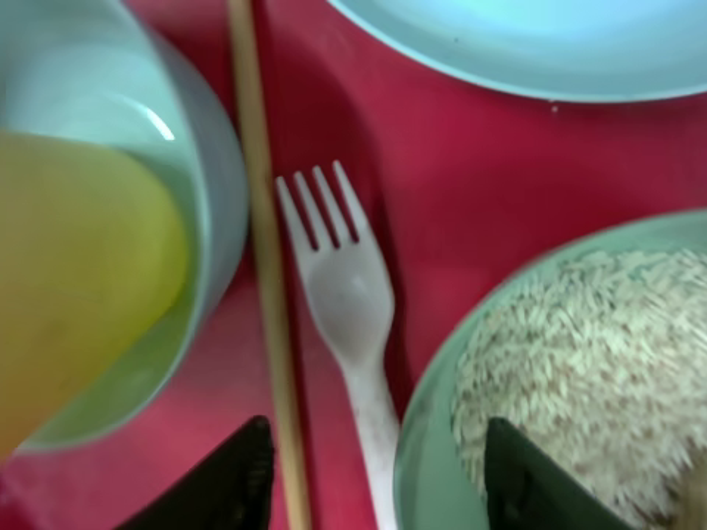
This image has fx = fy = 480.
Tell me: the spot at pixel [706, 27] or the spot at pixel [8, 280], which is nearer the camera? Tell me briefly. The spot at pixel [8, 280] is the nearer one.
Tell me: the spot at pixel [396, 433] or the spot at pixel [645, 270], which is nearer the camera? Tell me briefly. The spot at pixel [645, 270] is the nearer one.
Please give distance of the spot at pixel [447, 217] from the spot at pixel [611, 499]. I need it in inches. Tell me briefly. Somewhere around 3.6 inches.
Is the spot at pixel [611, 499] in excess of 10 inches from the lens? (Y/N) N
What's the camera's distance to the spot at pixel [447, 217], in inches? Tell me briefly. It's roughly 5.4 inches from the lens.
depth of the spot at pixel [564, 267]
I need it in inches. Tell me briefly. Depth: 4.7 inches.
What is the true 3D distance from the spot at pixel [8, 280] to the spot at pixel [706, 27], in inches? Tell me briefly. It comes to 5.9 inches.
